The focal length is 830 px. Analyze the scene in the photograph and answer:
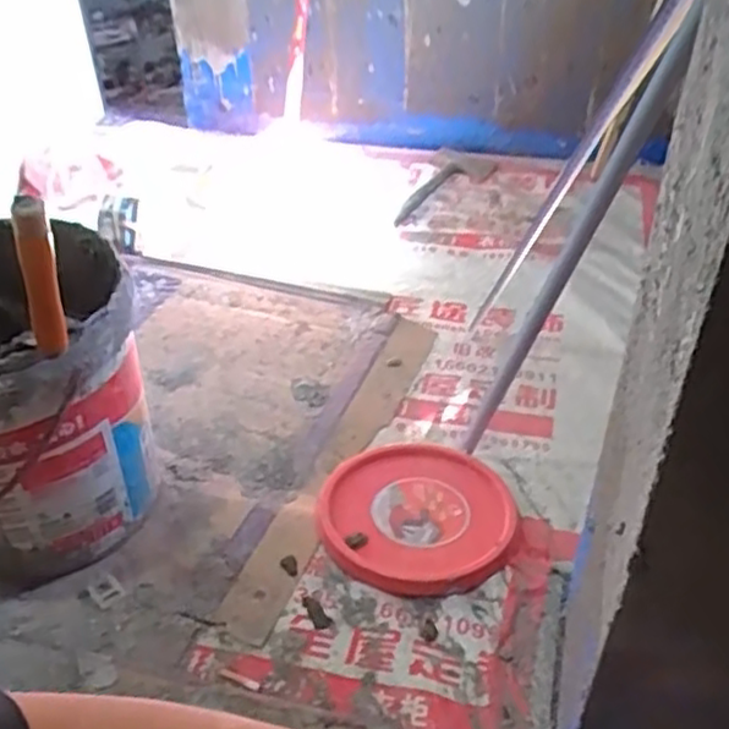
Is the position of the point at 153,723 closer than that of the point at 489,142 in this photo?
Yes

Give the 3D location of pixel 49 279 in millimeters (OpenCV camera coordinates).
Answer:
(-295, -79, 776)

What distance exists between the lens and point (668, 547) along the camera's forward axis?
53.1 centimetres

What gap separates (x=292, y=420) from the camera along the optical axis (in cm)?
122.8

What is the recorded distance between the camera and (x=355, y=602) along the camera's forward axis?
98.4 cm

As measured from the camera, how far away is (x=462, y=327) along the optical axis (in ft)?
4.469

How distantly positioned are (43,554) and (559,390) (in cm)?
76.1

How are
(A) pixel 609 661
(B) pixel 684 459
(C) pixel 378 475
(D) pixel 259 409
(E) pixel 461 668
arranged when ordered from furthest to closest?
(D) pixel 259 409 > (C) pixel 378 475 > (E) pixel 461 668 > (A) pixel 609 661 > (B) pixel 684 459

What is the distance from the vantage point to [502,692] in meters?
0.896

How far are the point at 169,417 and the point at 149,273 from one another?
1.062ft

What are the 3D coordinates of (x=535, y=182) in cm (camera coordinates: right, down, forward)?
(33.7, -35.9, 166.7)

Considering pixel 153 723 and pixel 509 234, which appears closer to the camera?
pixel 153 723

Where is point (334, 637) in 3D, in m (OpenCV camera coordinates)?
(-0.034, 0.314, 0.948)

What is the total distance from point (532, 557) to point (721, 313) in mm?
674

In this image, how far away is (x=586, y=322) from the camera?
1425 mm

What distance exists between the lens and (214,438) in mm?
1195

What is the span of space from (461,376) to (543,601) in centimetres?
40.8

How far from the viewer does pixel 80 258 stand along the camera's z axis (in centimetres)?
96.6

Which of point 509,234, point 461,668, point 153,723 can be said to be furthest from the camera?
point 509,234

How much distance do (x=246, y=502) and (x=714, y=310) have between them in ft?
2.597

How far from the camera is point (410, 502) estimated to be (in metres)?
1.095

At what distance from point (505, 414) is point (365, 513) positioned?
26.8 centimetres

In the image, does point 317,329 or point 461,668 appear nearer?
point 461,668
